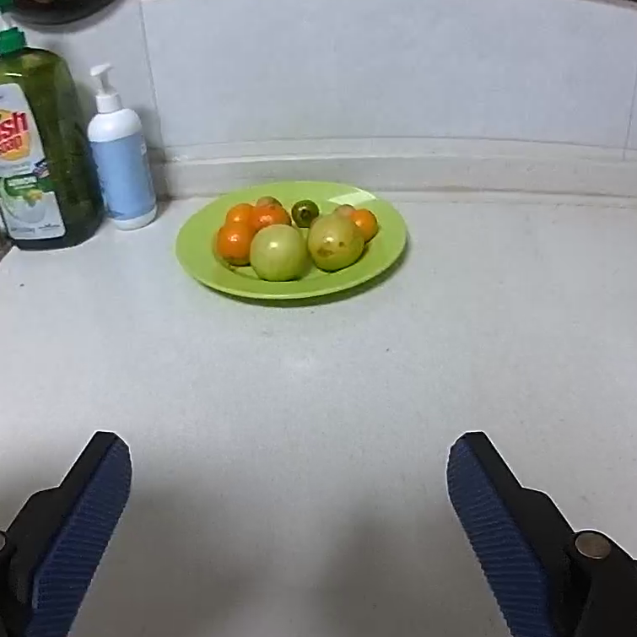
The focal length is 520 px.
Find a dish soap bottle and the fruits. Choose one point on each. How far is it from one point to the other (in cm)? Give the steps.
Dish soap bottle: pixel (34, 154), depth ≈ 48.1 cm
Fruits: pixel (295, 239), depth ≈ 44.1 cm
Gap across the image ≈ 28.7 cm
Depth gap = 48.1 - 44.1 = 4.0 cm
Distance = √(gap across the image² + depth gap²) = √(28.7² + 4.0²) = 29.0 cm
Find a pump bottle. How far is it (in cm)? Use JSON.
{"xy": [122, 171], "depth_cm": 52.9}
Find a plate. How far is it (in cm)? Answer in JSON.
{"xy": [384, 256], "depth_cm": 45.7}
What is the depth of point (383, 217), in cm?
51.4
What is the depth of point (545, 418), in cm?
31.7
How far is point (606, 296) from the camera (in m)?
0.418
